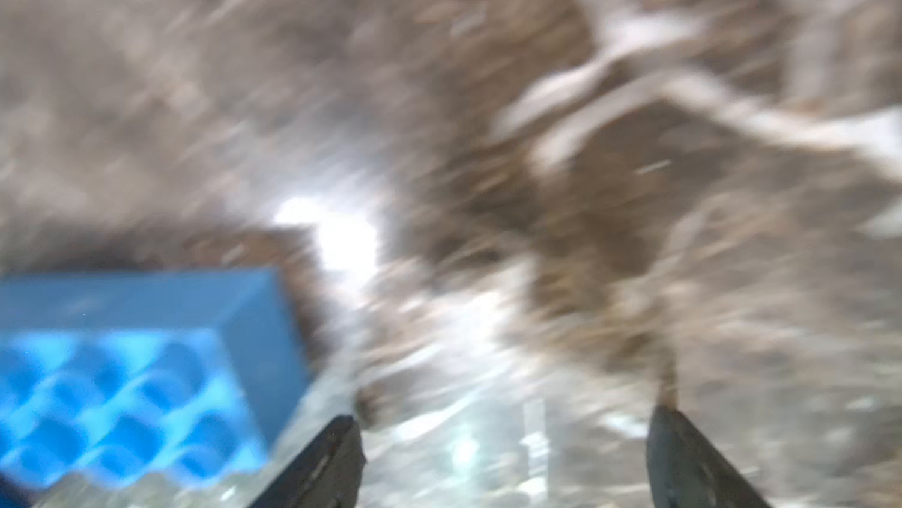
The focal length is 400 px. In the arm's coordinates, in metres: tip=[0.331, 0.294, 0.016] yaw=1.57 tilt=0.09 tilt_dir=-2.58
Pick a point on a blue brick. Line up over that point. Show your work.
Blue brick: at (107, 376)
Spot straight below the gripper: (511, 422)
Gap right in the image ≈ -0.070 m
Gap up in the image ≈ 0.030 m
Image right, in the arm's axes = (cos(yaw), sin(yaw)) = (cos(1.57), sin(1.57)) = (0.001, 1.000)
Image up, in the arm's axes = (-sin(yaw), cos(yaw)) = (-1.000, 0.001)
Move = gap right × image right + gap up × image up = -0.070 × (0.001, 1.000) + 0.030 × (-1.000, 0.001) = (-0.030, -0.070) m
Target = tip + move = (0.331, 0.294) + (-0.030, -0.070) = (0.301, 0.224) m
Length of the move = √((-0.030)² + (-0.070)²) = 0.076 m
Already lined up (within 0.02 m)? 0.076 ≥ 0.02, so no
